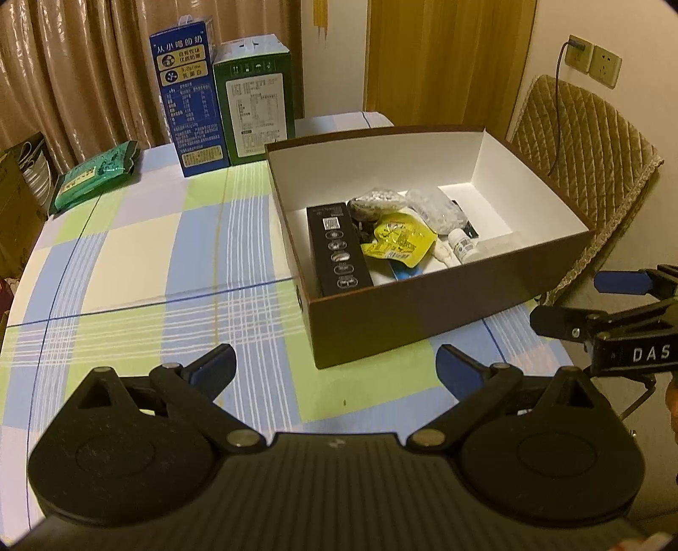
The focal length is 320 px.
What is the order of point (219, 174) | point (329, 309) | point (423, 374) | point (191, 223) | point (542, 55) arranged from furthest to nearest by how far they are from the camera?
point (542, 55) → point (219, 174) → point (191, 223) → point (423, 374) → point (329, 309)

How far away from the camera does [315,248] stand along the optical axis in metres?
0.29

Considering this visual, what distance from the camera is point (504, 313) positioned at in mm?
339

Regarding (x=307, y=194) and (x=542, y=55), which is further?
(x=542, y=55)

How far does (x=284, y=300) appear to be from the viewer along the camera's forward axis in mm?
356

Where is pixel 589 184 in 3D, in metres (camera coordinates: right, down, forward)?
(0.588, -0.203, 0.542)

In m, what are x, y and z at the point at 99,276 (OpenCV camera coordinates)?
(-0.350, 0.007, 0.371)

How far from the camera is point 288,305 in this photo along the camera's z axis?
0.35 m

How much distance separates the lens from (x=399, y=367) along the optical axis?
301 mm

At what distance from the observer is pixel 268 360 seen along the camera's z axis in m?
0.31

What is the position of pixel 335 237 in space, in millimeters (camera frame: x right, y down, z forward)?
(-1, -32, 304)

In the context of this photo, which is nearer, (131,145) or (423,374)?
(423,374)

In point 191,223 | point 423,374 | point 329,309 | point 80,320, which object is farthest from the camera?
point 191,223

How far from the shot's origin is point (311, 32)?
94.6 cm

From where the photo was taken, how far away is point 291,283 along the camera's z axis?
1.223ft

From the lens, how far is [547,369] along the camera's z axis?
0.29m

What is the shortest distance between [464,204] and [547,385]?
43.8 cm

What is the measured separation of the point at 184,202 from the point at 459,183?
0.46m

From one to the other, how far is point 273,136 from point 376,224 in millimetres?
263

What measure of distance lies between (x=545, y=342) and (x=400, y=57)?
0.65 m

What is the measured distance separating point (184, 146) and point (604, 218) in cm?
86.9

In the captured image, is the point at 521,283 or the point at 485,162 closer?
the point at 521,283

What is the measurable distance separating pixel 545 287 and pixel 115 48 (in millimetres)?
1623
